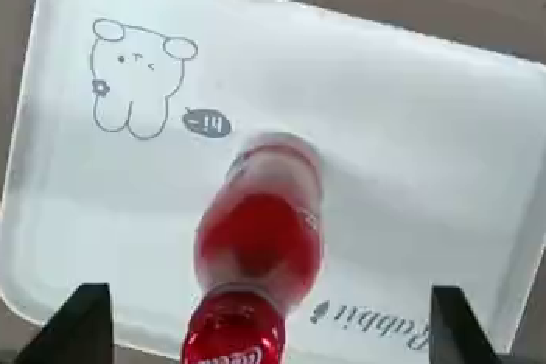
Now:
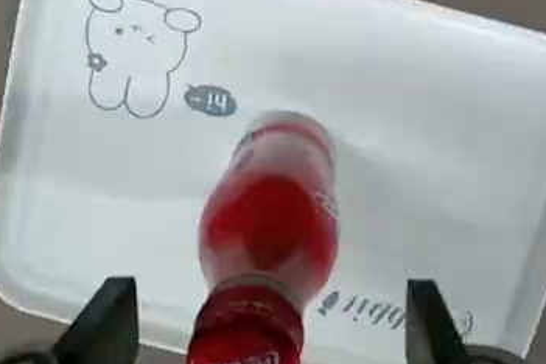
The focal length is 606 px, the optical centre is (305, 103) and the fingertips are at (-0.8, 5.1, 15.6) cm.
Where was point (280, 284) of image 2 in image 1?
[265, 290]
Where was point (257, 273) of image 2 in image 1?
[244, 280]
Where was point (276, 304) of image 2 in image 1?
[260, 307]
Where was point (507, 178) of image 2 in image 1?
[487, 189]
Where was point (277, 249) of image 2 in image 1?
[264, 259]
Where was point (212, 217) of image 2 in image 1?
[206, 230]
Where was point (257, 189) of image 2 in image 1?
[247, 205]
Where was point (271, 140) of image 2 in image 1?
[262, 160]
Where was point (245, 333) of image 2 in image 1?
[232, 333]
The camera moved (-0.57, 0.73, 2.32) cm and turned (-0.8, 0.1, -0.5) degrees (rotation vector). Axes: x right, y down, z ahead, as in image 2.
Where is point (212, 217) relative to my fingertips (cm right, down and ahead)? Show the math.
Same point in image 1: (206, 230)
Lens distortion: small
Corrected for the turn = (206, 230) rotated by (0.8, -0.1, 0.5) degrees = (204, 220)
Shift in x = 204 - 212 = -8 px, too small to triangulate
Depth ≈ 20.3 cm
Right of the camera = (x - centre x) * depth / focal length = (212 - 305) * 20.3 / 606 = -3.1 cm
Down from the camera = (y - centre y) * depth / focal length = (217 - 103) * 20.3 / 606 = 3.8 cm
From the fingertips = (right, down, depth) - fingertips = (-3.1, 3.8, 20.3) - (-0.8, 5.1, 15.6) = (-2.3, -1.3, 4.7) cm
Would closing now pinch that exact spot? no
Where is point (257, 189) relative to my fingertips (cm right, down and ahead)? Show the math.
Same point in image 1: (247, 205)
Lens distortion: small, but the point shifts too little to triangulate reliably
Depth ≈ 20.6 cm
Right of the camera = (x - centre x) * depth / focal length = (257 - 305) * 20.6 / 606 = -1.6 cm
Down from the camera = (y - centre y) * depth / focal length = (189 - 103) * 20.6 / 606 = 2.9 cm
From the fingertips = (right, down, depth) - fingertips = (-1.6, 2.9, 20.6) - (-0.8, 5.1, 15.6) = (-0.8, -2.2, 5.0) cm
Would closing now pinch that exact spot? no
